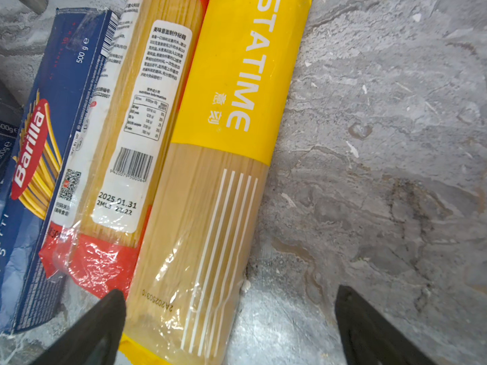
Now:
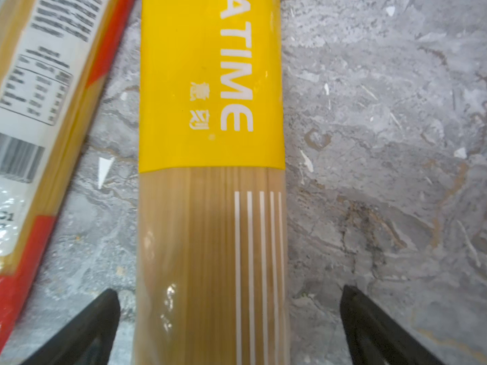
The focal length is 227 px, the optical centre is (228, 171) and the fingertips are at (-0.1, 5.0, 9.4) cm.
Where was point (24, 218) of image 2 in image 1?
[142, 206]
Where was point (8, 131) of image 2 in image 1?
[131, 146]
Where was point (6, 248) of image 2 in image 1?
[132, 227]
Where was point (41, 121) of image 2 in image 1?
[150, 138]
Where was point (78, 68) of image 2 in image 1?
[171, 98]
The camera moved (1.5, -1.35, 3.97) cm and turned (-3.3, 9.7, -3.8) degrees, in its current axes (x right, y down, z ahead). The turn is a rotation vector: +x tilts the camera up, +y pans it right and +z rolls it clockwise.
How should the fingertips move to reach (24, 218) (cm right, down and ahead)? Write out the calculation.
Match in image 1: (142, 206)
Lens distortion: small
Without the rotation = (142, 206) rotated by (3.3, -9.7, 3.8) degrees = (93, 188)
Shift in x = 93 - 24 = 69 px
Pixels from centre = 93 - 228 = -135 px
Depth = (focal length * move right - pixels from centre * move ahead) / shift = (227 * 1.5 - (-135) * 3.97) / 69 = (340.5 - (-535.95)) / 69 = 876.45 / 69 = 12.7 cm
Right of the camera = (x - centre x) * depth / focal length = (24 - 228) * 12.7 / 227 = -11.4 cm
Down from the camera = (y - centre y) * depth / focal length = (218 - 171) * 12.7 / 227 = 2.6 cm
Offset = (right, down, depth) - fingertips = (-11.4, 2.6, 12.7) - (-0.1, 5.0, 9.4) = (-11.3, -2.4, 3.3) cm
If I closed now, would that point be between the fingertips? no
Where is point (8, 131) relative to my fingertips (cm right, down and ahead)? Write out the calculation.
Match in image 1: (131, 146)
Lens distortion: small
Without the rotation = (131, 146) rotated by (3.3, -9.7, 3.8) degrees = (83, 121)
Shift in x = 83 - 8 = 75 px
Pixels from centre = 83 - 228 = -145 px
Depth = (focal length * move right - pixels from centre * move ahead) / shift = (227 * 1.5 - (-145) * 3.97) / 75 = (340.5 - (-575.65)) / 75 = 916.15 / 75 = 12.2 cm
Right of the camera: about -11.8 cm
Down from the camera: about -2.0 cm
Offset = (right, down, depth) - fingertips = (-11.8, -2.0, 12.2) - (-0.1, 5.0, 9.4) = (-11.7, -7.0, 2.8) cm
If I closed now, would that point be between the fingertips? no
